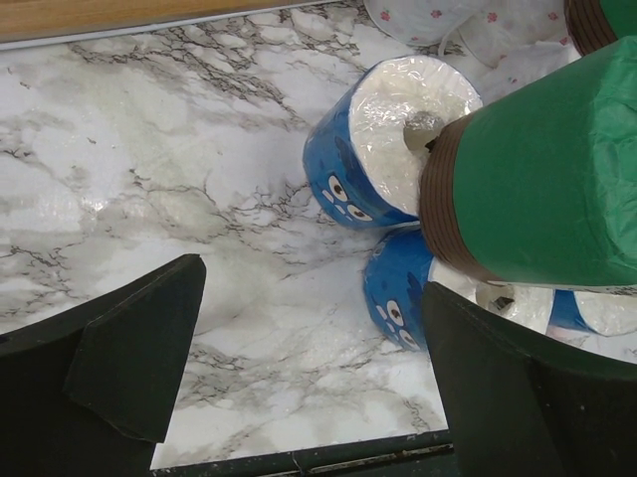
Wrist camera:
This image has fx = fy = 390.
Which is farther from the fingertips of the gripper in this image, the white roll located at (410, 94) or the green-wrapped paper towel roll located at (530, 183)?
the white roll
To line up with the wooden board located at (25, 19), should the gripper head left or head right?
left
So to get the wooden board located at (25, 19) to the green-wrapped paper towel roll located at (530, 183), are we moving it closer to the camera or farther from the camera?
closer
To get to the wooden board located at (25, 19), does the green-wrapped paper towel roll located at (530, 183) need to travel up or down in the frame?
up
